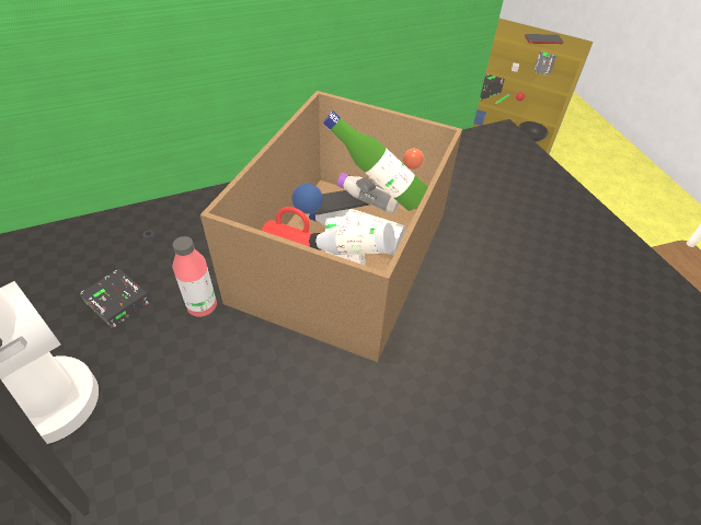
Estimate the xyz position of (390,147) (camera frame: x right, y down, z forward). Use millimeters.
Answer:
(81, -234, 1021)

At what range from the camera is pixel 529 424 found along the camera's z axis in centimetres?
78.5

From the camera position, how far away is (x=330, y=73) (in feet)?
4.07

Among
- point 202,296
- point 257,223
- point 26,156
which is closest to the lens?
point 202,296

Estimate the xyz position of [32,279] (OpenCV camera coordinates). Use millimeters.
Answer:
(-583, 31, 950)

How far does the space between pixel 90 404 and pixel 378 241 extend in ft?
1.64

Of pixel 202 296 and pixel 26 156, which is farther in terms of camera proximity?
pixel 26 156

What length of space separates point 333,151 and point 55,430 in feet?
2.32

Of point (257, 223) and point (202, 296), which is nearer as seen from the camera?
point (202, 296)

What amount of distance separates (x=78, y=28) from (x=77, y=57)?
0.183ft

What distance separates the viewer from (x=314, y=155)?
108.6 cm

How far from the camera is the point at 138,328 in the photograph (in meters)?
0.89

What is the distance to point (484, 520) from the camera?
0.69 meters

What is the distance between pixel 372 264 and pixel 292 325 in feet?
0.70

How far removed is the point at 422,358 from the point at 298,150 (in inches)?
18.31

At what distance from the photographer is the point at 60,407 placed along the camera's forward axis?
75.0 centimetres

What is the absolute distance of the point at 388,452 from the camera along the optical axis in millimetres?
752

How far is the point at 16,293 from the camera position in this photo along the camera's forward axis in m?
0.64

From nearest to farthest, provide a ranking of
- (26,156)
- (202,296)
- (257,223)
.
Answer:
(202,296)
(257,223)
(26,156)

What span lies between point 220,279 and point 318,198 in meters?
0.22

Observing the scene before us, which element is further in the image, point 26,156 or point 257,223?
point 26,156

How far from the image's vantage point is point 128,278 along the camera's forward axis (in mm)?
923

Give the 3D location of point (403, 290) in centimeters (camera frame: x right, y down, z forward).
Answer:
(9.2, 4.8, 87.5)
